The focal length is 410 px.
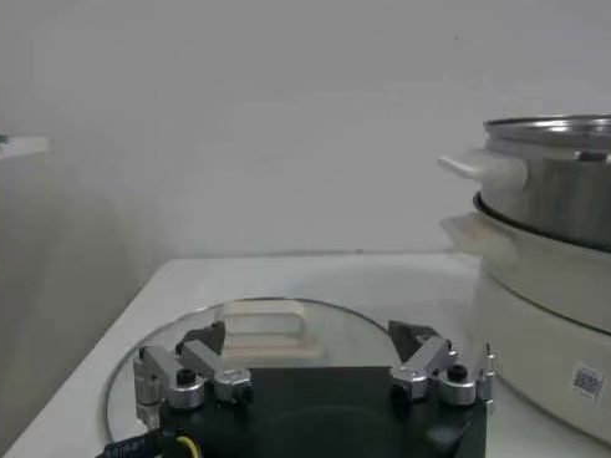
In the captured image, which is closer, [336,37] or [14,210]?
[336,37]

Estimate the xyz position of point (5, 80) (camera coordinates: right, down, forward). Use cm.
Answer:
(-45.4, -22.5, 59.5)

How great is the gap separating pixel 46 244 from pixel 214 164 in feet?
1.065

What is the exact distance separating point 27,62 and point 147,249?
0.331 meters

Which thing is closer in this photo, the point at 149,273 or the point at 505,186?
the point at 505,186

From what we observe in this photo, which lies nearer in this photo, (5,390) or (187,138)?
(187,138)

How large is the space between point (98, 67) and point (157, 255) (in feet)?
0.996

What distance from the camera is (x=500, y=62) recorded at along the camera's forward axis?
60.2cm

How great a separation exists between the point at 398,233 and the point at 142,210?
42.2cm

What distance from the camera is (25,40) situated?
579 mm

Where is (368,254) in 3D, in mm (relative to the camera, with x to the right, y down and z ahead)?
(103, 42, 681)

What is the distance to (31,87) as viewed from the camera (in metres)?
0.598

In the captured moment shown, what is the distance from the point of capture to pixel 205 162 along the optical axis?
63.8cm

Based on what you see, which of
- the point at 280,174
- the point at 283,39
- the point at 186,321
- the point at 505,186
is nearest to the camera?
the point at 505,186

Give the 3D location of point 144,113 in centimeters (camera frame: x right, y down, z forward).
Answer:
(-24.6, -17.6, 61.4)

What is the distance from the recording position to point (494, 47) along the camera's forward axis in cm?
59.6

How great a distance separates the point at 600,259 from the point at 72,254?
71.6cm

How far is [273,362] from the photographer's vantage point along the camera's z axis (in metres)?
0.361

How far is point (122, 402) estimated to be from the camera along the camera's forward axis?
34.8 centimetres

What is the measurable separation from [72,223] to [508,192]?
0.642 meters

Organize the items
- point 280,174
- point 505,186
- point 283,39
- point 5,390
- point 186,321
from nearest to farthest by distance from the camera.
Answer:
point 505,186 < point 186,321 < point 283,39 < point 280,174 < point 5,390

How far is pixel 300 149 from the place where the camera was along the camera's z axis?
635mm

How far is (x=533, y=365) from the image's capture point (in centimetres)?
32.5
